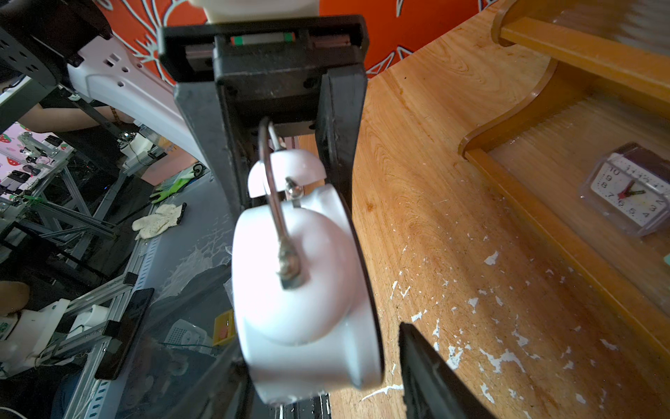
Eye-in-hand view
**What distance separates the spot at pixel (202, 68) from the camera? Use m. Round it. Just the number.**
0.12

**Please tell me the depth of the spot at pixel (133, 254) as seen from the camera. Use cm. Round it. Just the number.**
69

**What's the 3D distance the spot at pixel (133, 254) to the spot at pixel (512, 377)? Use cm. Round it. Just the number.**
88

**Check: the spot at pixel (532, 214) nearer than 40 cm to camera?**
Yes

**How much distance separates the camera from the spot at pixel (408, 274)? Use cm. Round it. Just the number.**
31

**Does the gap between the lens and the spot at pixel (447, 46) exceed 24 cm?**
Yes

